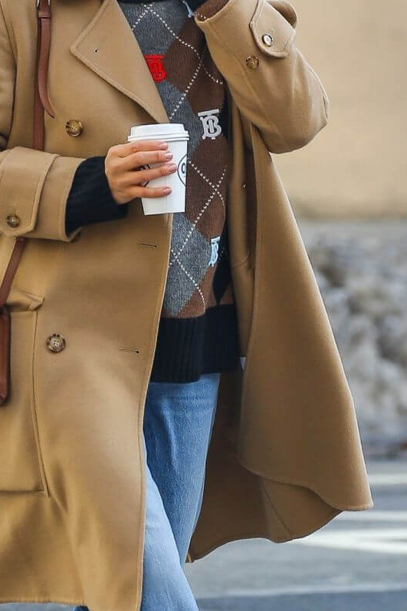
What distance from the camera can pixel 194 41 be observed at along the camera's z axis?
24.6 feet

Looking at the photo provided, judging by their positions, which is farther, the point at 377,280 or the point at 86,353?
the point at 377,280

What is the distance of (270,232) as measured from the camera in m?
7.49

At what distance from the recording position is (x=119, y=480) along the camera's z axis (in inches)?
278

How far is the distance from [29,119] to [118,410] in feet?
1.79

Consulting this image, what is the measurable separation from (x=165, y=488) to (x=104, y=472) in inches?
14.9

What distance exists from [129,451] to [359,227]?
32111mm

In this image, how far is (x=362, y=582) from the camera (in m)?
14.2

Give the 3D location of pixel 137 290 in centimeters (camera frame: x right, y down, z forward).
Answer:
(-10, -2, 721)

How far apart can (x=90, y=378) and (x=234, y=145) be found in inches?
22.8

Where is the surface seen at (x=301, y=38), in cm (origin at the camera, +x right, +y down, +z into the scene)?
(78, -213, 3916)

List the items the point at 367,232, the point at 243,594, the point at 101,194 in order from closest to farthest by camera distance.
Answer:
the point at 101,194
the point at 243,594
the point at 367,232

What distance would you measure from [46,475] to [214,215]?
55cm

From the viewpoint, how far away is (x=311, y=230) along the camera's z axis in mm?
36554

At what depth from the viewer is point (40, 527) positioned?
725 cm

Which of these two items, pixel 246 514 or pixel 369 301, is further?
pixel 369 301

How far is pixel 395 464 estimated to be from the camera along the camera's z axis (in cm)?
2024

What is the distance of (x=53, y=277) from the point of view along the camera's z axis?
7241 millimetres

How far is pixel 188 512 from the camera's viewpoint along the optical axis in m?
7.51

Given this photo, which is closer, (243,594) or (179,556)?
(179,556)

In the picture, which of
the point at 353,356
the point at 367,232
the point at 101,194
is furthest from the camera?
the point at 367,232

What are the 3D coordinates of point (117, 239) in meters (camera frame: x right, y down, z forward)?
(-0.13, -0.10, 7.23)

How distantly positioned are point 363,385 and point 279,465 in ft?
50.8
